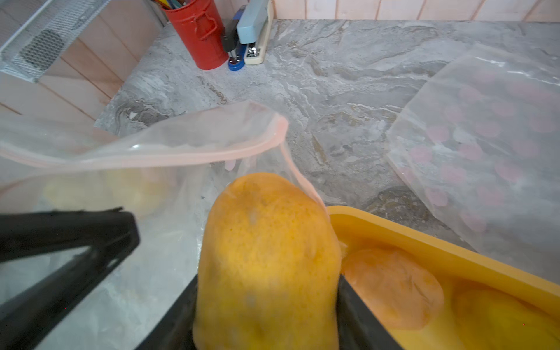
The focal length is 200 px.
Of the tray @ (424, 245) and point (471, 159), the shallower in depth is the tray @ (424, 245).
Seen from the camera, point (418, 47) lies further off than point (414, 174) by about 3.0 inches.
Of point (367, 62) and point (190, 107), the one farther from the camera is point (190, 107).
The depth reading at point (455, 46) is 12.4 inches.
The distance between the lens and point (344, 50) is 14.5 inches.
